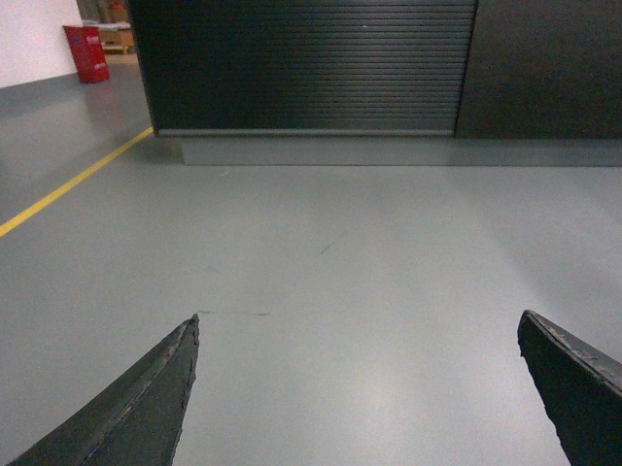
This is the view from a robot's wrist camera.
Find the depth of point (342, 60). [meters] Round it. 1.6 meters.
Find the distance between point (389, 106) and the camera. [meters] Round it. 1.7 meters.
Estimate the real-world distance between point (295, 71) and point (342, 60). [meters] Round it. 0.2 meters.
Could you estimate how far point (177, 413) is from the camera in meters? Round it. 0.1 meters.
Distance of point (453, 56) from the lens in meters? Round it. 1.6 meters.
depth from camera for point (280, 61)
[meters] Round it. 1.6 meters.
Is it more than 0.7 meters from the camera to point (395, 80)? Yep.
